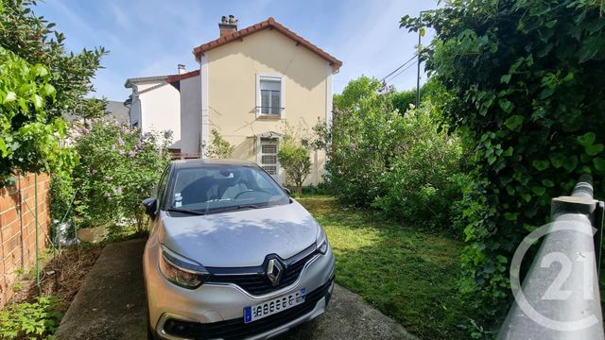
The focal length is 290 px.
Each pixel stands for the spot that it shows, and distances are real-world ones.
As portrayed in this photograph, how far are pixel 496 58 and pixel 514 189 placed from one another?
0.83 meters

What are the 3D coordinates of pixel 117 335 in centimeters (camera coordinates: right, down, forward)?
(-169, 152, 267)

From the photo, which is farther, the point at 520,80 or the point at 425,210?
the point at 425,210

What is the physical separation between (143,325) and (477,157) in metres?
3.32

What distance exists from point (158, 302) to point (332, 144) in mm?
8641

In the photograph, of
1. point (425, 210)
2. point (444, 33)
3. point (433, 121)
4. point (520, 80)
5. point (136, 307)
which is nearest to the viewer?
point (520, 80)

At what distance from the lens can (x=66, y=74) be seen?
3240 millimetres

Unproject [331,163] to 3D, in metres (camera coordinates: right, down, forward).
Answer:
(0.94, -0.20, 9.53)

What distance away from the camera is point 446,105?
2.34 metres

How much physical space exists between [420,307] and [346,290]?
0.82m

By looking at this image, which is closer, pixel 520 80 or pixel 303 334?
pixel 520 80

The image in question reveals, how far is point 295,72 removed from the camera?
37.8ft

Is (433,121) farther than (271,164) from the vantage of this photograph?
No

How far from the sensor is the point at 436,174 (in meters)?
6.44

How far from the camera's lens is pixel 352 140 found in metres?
9.10

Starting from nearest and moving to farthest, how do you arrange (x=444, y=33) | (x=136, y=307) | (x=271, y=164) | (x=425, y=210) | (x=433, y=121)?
(x=444, y=33) < (x=433, y=121) < (x=136, y=307) < (x=425, y=210) < (x=271, y=164)

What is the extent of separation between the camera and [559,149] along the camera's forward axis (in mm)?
1671

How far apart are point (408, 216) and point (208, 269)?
522cm

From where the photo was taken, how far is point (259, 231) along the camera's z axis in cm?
255

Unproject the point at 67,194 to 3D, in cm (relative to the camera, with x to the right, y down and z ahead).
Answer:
(-395, 40, 490)

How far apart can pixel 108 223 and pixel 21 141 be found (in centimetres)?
366

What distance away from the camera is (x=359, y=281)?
12.0 feet

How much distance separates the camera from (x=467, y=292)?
8.39ft
